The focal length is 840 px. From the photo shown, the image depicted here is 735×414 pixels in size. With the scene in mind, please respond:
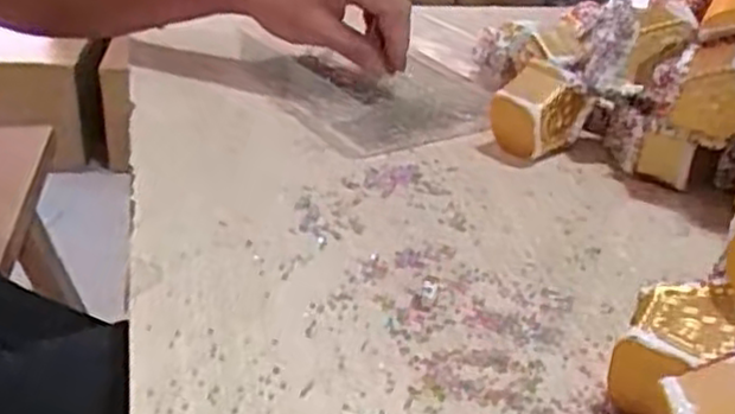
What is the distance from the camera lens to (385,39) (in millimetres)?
703

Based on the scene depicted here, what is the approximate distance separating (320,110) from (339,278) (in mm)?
234

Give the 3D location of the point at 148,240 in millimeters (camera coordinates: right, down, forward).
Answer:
(-119, 19, 497)

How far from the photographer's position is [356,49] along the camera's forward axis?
0.685m

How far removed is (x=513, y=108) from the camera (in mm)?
602

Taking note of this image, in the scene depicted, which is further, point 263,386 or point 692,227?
point 692,227

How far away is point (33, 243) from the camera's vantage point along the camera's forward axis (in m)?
1.100

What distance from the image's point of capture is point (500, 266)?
485 mm

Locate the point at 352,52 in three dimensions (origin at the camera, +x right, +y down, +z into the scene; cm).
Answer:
(-1.0, -12.2, 67.9)

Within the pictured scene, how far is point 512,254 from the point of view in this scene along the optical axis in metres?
0.500

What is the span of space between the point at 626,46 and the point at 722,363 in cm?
31.2

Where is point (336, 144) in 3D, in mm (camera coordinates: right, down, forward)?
(-21, -46, 630)

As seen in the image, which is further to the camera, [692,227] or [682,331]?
[692,227]

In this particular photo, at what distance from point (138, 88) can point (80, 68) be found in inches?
55.60

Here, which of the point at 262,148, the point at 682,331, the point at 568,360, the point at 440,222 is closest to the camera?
the point at 682,331

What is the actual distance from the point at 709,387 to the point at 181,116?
0.466m

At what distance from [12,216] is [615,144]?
0.775 m

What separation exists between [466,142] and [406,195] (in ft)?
0.330

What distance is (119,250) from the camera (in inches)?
75.72

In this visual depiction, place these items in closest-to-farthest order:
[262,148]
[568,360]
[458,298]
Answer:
[568,360] < [458,298] < [262,148]

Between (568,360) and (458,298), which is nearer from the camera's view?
(568,360)

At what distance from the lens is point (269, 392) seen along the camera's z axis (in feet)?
1.270

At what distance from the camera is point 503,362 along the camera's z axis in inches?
16.09
